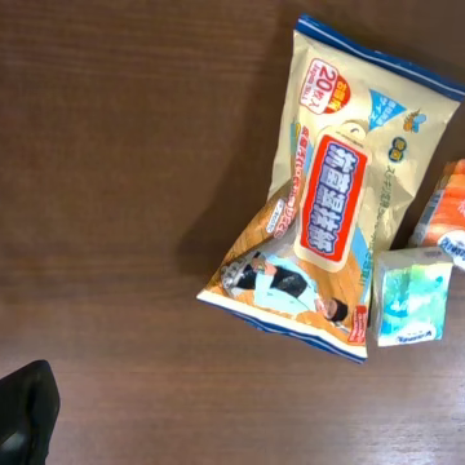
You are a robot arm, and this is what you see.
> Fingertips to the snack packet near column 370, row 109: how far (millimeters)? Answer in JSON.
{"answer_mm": 253}
